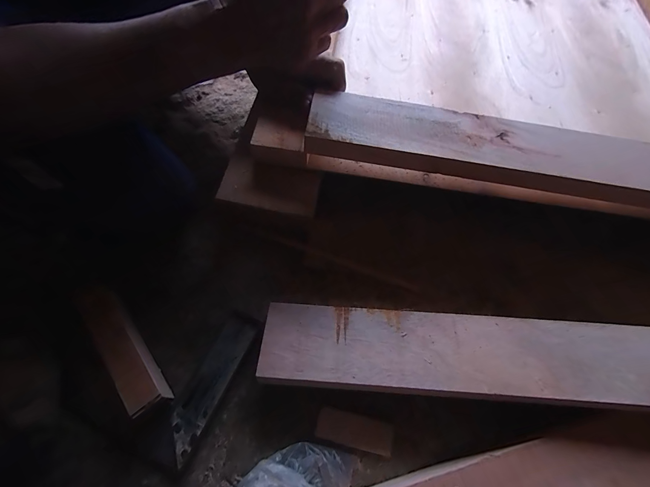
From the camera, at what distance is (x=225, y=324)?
13.22 inches

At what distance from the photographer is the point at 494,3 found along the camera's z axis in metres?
0.568

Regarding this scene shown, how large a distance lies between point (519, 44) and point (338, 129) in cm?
44.8

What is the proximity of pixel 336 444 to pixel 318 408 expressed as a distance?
0.036 meters

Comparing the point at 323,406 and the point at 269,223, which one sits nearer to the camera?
the point at 323,406

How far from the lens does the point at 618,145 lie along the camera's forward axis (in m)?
0.355

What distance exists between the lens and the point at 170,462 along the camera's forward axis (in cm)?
27.9

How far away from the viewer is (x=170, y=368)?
0.315 meters

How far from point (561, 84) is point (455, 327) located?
463mm

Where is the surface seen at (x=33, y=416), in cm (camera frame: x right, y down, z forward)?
(-27.6, 16.3, 27.4)

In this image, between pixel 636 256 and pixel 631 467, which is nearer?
pixel 631 467

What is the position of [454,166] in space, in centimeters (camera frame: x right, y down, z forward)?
(14.8, -8.8, 33.1)

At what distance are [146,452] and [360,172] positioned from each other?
1.251 feet

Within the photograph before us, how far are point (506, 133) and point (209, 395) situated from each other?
447 millimetres

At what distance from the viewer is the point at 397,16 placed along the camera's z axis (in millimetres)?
535

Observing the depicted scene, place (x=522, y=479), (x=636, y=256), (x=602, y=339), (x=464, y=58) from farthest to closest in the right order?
1. (x=464, y=58)
2. (x=636, y=256)
3. (x=602, y=339)
4. (x=522, y=479)

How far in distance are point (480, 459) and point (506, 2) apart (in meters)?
0.780

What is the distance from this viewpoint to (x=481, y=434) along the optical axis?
0.284 m

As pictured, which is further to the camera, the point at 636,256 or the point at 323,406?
the point at 636,256

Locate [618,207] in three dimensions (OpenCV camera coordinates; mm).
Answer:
(363, -45, 358)

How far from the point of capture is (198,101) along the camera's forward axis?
0.518 metres

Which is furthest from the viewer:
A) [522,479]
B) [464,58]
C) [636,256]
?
[464,58]

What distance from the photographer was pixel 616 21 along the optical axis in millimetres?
563
